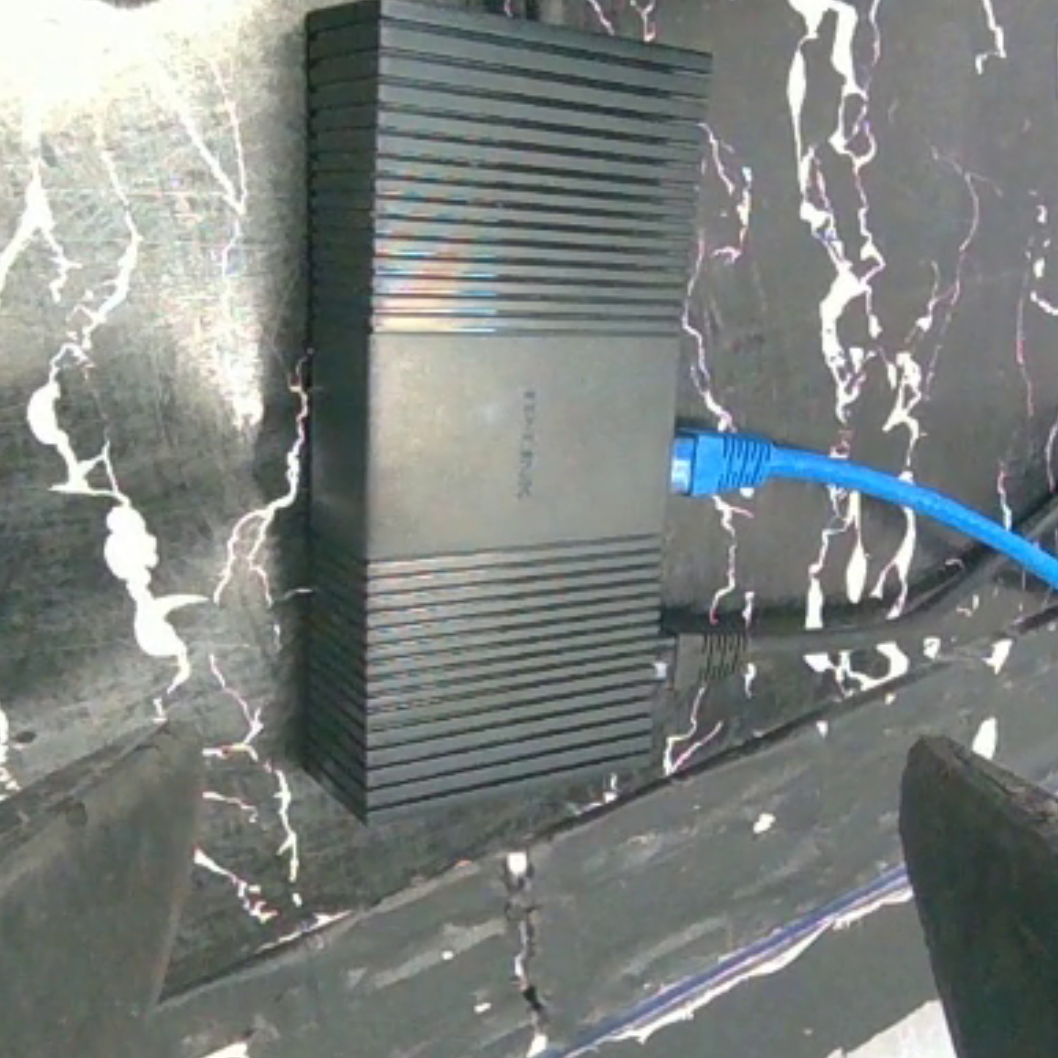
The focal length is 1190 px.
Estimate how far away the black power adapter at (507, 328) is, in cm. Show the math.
True size ~ 13.7 cm
Endpoints: (506, 791), (509, 21)
Size in pixels = sqrt((509 - 506)**2 + (791 - 21)**2) = 770 px
Distance from the camera = focal length * true size / size in pixels = 1190 * 13.7 / 770 = 21.2 cm
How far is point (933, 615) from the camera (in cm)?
33.1
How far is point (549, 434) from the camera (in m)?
0.22
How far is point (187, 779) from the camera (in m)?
0.14
